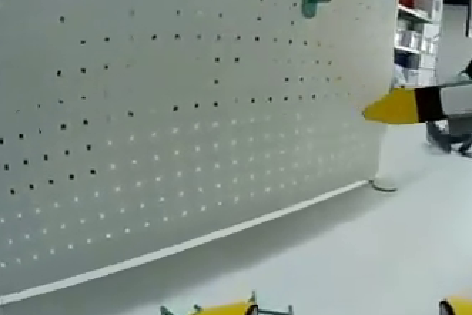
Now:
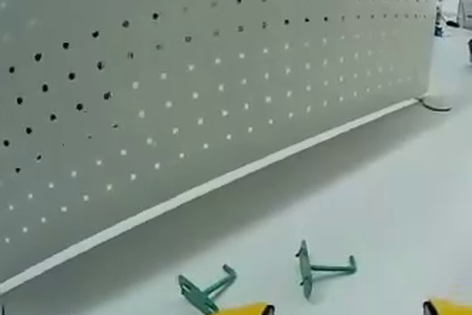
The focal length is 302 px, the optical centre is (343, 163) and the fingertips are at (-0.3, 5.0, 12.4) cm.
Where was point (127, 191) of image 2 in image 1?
[121, 240]
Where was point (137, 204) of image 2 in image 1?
[128, 252]
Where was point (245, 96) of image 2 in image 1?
[217, 177]
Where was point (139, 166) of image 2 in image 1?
[131, 222]
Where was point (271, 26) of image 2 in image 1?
[239, 122]
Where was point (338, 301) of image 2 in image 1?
out of view
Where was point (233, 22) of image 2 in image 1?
[208, 118]
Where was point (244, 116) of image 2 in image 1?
[215, 192]
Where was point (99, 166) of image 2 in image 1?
[101, 218]
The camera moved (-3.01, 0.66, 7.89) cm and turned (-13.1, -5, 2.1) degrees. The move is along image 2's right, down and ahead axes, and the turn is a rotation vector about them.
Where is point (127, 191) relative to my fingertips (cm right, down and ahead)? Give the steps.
In image 1: (121, 240)
Lens distortion: too large to triangulate
Estimated depth ~ 22.3 cm
Right of the camera ~ -19.7 cm
Down from the camera ~ 2.6 cm
Offset = (right, down, depth) - fingertips = (-19.7, 2.6, 22.3) - (-0.3, 5.0, 12.4) = (-19.4, -2.4, 9.9) cm
Is that point where the fingertips would close? no
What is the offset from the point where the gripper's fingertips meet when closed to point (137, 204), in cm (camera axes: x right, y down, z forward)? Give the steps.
In image 1: (128, 252)
Lens distortion: too large to triangulate
Estimated depth ~ 23.5 cm
Right of the camera ~ -19.4 cm
Down from the camera ~ 3.9 cm
Offset = (right, down, depth) - fingertips = (-19.4, 3.9, 23.5) - (-0.3, 5.0, 12.4) = (-19.1, -1.1, 11.1) cm
Is that point where the fingertips would close? no
